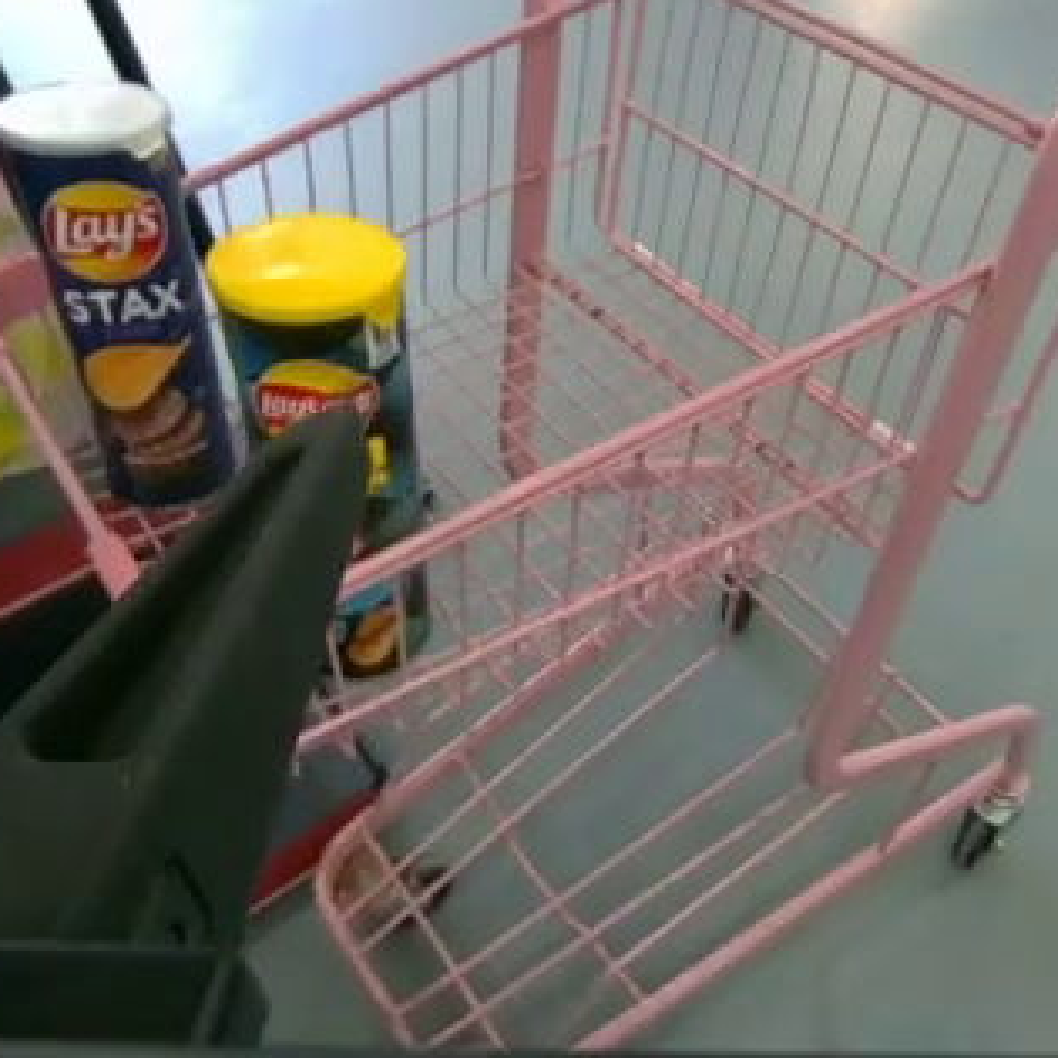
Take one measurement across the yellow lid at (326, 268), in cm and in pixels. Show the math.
Physical size ≈ 6.7 cm
Endpoints: (209, 268), (404, 268)
Size in the image = 404 - 209 = 195 px
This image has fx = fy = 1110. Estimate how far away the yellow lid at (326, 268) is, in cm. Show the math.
Distance from the camera = focal length · physical size / size in the image = 1110 · 6.7 / 195 = 38.1 cm
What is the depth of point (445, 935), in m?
1.010
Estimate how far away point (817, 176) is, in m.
1.913
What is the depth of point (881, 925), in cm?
104.7
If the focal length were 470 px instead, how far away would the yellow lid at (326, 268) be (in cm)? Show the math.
Distance from the camera = focal length · physical size / size in the image = 470 · 6.7 / 195 = 16.1 cm
